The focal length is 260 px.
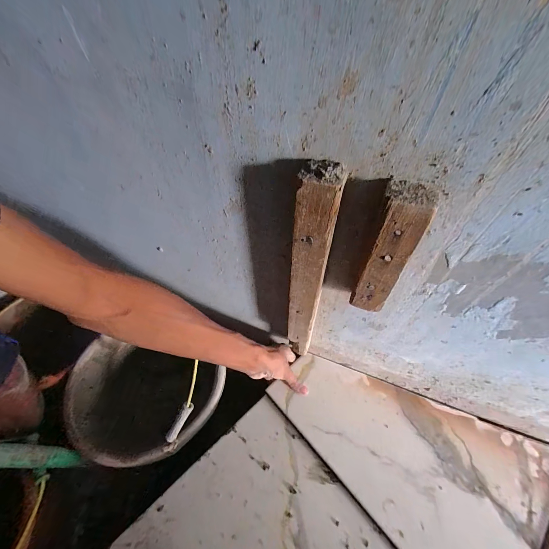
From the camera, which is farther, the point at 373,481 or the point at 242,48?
the point at 373,481

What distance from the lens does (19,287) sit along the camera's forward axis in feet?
0.739

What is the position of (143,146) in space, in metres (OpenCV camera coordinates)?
(-0.136, -0.133, 0.274)

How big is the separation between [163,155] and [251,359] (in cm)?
29.4

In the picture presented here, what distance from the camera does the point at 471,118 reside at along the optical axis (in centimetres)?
15.9

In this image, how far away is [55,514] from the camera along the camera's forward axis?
493mm

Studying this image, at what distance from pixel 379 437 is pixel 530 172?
1.378 feet

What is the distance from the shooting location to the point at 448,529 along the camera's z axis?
36.1 centimetres

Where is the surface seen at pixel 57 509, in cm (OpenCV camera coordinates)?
(-41.1, 44.3, 49.8)

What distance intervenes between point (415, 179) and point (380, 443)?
414mm

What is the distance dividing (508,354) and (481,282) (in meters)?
0.131

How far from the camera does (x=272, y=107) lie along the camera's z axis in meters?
0.194

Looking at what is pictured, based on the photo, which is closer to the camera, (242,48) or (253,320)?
(242,48)

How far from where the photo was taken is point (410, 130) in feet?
0.577

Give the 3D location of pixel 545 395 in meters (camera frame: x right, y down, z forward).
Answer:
(0.344, 0.154, 0.335)

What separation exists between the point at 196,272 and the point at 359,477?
1.331ft

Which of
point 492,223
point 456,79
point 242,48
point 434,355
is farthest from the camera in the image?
point 434,355

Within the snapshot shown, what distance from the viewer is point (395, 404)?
0.458m

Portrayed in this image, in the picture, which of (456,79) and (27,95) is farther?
(27,95)

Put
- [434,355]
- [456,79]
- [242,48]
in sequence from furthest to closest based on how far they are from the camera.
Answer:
[434,355]
[242,48]
[456,79]

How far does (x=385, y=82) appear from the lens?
0.527ft

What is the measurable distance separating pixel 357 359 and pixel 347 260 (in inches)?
9.49

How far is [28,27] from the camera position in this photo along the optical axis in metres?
0.215
